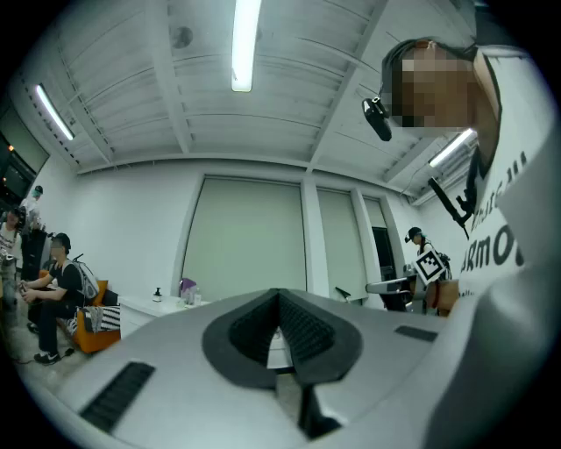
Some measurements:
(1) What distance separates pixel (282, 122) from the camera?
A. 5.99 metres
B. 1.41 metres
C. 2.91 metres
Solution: B
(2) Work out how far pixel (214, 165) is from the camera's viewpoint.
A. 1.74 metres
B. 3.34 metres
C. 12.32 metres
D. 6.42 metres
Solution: A
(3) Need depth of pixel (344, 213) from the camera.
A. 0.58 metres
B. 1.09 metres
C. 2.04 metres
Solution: C
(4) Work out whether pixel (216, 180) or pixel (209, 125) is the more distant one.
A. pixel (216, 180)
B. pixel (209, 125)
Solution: A
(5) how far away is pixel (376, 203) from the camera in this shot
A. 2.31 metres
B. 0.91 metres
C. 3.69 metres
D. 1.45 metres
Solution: A
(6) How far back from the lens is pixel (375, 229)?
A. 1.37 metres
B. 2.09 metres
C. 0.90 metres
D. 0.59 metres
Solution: B
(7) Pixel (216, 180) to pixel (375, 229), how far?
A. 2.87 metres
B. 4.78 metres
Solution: A
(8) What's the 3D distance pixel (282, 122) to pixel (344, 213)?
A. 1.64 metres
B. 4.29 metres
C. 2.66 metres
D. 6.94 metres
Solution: A
